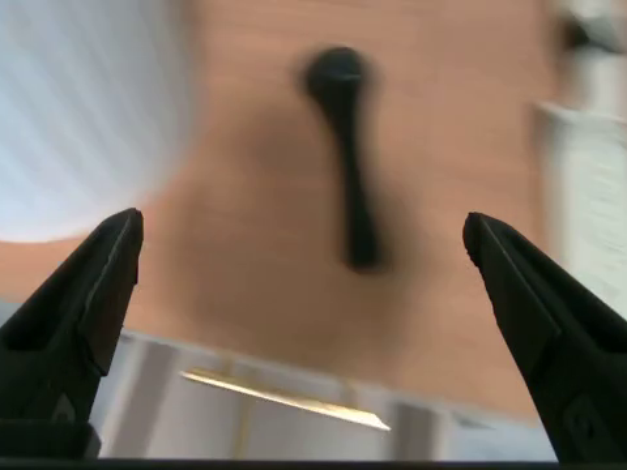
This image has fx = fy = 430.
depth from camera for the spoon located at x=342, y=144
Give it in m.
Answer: 0.287 m.
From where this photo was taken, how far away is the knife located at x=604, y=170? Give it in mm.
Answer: 284 mm.
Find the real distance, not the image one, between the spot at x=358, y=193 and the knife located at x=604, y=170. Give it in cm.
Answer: 15.5 cm.
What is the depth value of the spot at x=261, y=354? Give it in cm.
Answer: 22.7 cm.
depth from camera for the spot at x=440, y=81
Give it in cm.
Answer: 32.5 cm.
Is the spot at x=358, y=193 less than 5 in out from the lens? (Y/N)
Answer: N.
